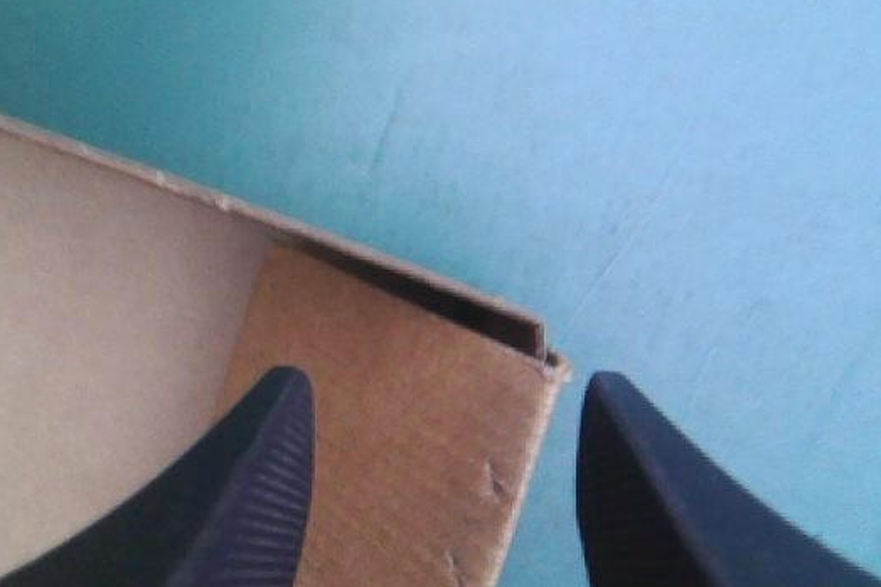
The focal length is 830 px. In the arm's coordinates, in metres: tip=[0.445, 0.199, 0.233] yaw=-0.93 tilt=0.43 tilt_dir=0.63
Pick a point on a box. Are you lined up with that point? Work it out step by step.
Box: pixel (96, 301)
Spot straight below the gripper: (441, 377)
Gap right in the image ≈ -0.108 m
Gap up in the image ≈ 0.011 m
Image right, in the arm's axes = (cos(yaw), sin(yaw)) = (cos(-0.93), sin(-0.93)) = (0.598, -0.802)
Image up, in the arm's axes = (-sin(yaw), cos(yaw)) = (0.802, 0.598)
Move = gap right · image right + gap up · image up = -0.108 · (0.598, -0.802) + 0.011 · (0.802, 0.598) = (-0.056, 0.093) m
New position = tip + move = (0.445, 0.199) + (-0.056, 0.093) = (0.389, 0.292) m
Distance to move = √((-0.056)² + 0.093²) = 0.109 m
Lined up (within 0.02 m)? 0.109 ≥ 0.02, so no
